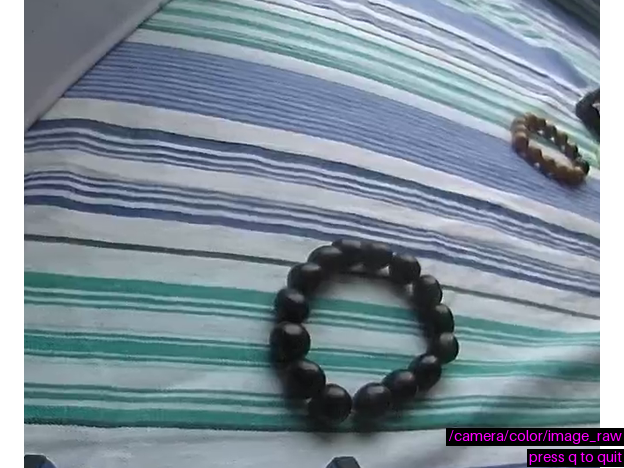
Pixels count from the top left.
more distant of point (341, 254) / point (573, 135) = Point (573, 135).
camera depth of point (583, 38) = 0.686 metres.
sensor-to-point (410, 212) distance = 0.245 metres.
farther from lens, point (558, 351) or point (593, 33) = Point (593, 33).
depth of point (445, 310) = 0.206 metres.
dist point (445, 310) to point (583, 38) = 0.676 metres.
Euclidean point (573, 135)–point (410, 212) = 0.251 metres.
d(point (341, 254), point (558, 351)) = 0.114 metres.
